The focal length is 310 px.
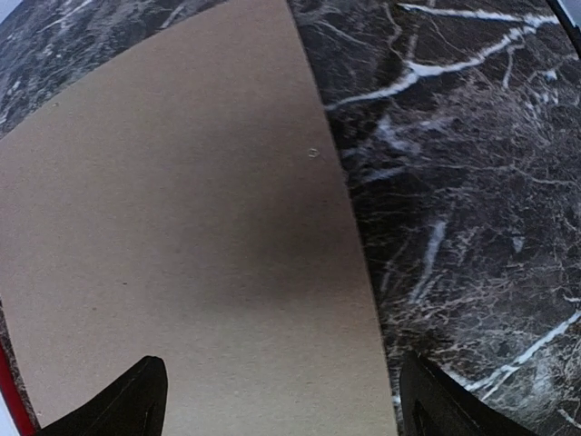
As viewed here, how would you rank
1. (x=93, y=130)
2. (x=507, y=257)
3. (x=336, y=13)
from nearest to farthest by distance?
(x=507, y=257), (x=336, y=13), (x=93, y=130)

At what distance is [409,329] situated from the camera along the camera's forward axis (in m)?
0.135

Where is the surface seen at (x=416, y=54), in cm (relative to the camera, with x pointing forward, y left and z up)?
(14.1, -7.2, 8.8)

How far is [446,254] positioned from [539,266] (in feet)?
0.187

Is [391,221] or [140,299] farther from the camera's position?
[140,299]

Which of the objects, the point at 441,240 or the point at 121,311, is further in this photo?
the point at 121,311

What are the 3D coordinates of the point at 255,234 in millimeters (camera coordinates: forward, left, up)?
(152, 13, -8)

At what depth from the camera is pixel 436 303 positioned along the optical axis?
0.133 metres

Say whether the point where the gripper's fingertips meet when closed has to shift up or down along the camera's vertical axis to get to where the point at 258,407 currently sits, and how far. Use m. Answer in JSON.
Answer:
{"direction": "down", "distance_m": 0.050}

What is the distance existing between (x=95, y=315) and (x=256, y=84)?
17.3 cm

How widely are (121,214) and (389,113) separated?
0.160 m

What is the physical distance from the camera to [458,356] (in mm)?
128

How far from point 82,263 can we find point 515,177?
260 millimetres

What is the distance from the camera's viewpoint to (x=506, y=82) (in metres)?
0.129

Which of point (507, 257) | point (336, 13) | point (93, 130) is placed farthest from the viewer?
point (93, 130)

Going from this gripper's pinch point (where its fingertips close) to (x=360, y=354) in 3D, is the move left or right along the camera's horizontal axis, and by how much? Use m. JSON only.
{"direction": "right", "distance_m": 0.038}

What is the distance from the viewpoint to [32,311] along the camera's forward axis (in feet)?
0.610

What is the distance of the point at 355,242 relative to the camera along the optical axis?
14.1 cm

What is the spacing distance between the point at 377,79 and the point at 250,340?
0.149m

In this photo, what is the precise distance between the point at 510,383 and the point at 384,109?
0.162 metres

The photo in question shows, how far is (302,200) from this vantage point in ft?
0.484

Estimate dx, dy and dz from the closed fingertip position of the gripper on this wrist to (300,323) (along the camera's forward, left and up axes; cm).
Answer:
(5.1, -0.8, 0.1)

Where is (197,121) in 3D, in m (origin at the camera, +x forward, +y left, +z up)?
(0.162, 0.047, 0.054)

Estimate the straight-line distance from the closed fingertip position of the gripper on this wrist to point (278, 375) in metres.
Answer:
0.059

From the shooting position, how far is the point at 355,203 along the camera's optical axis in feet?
0.474

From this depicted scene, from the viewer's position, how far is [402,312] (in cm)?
13.6
